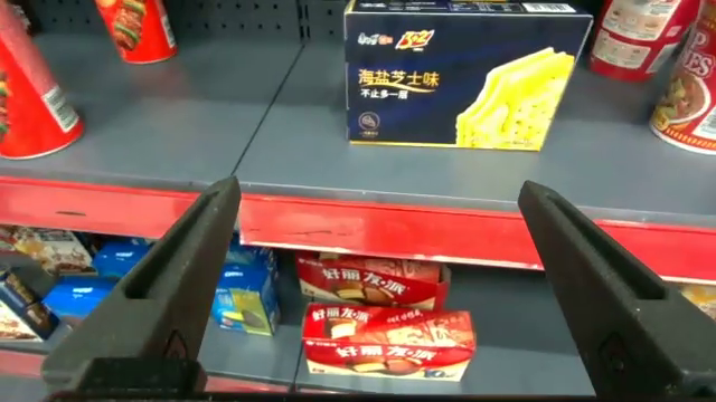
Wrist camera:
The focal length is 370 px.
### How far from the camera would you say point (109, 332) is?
Point (109, 332) sits about 6.7 centimetres away.

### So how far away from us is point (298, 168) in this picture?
Depth: 29.5 centimetres.

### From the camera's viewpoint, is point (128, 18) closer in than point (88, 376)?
no

